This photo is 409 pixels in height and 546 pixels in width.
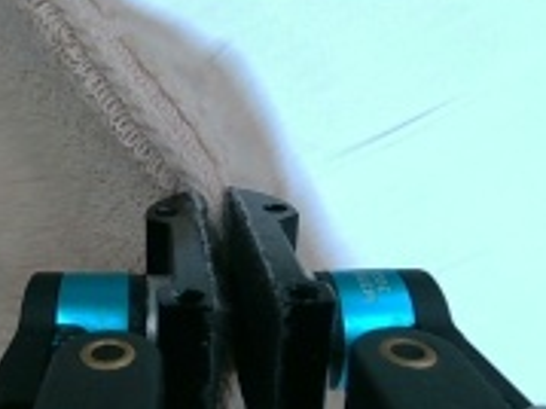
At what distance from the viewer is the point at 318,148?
0.886 ft

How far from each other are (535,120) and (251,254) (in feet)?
0.746

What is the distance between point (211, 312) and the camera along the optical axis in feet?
0.262

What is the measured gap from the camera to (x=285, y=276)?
86 millimetres

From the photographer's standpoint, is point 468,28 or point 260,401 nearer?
point 260,401

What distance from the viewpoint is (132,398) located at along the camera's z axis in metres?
0.062

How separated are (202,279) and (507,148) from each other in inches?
8.81

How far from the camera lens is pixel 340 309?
0.084 m

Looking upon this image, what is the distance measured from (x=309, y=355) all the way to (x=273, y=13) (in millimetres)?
246

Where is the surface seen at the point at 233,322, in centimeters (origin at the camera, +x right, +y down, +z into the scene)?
(-0.7, 1.9, 10.6)

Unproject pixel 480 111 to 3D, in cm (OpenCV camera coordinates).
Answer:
(8.2, -3.8, 29.1)

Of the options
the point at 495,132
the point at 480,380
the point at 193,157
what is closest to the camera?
the point at 480,380

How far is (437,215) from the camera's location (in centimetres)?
26.2

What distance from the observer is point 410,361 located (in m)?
0.072

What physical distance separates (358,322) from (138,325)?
0.027 metres

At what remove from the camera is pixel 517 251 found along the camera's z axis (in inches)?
10.20

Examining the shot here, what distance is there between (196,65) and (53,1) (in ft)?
0.423

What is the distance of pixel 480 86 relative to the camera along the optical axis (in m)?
0.298

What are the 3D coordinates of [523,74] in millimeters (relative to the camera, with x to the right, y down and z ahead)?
(102, -54, 304)

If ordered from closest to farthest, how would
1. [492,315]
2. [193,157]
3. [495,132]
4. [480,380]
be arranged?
[480,380], [193,157], [492,315], [495,132]

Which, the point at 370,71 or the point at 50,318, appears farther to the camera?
the point at 370,71

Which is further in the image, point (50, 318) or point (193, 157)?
point (193, 157)
